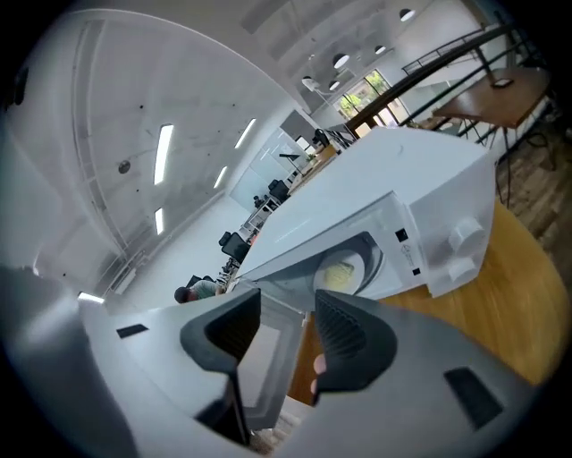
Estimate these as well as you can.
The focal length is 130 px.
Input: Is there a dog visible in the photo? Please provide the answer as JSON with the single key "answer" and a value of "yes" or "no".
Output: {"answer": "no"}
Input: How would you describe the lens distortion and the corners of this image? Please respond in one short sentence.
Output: The image has strong fisheye distortion, and its corners are dark.
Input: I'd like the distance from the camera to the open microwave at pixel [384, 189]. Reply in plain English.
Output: Somewhere near 0.11 m.
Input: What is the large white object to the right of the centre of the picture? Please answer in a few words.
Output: A microwave oven
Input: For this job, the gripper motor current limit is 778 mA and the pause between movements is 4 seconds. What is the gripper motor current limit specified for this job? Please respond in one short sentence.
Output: The gripper motor current limit is 778 mA.
